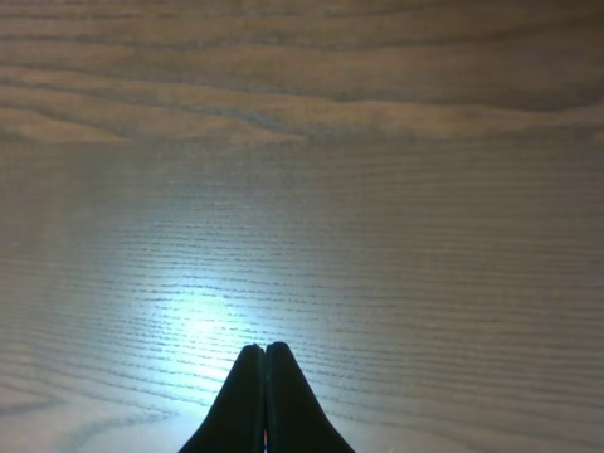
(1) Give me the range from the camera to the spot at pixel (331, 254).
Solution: 23.3 cm.
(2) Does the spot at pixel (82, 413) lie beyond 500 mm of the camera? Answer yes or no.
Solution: No.
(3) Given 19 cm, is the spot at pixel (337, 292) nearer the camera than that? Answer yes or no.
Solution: No.
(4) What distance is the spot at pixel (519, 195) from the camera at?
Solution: 21.8 cm.
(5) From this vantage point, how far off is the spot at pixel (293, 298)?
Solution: 24.0 cm.
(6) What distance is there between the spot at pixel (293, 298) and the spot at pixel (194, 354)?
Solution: 7.5 cm.
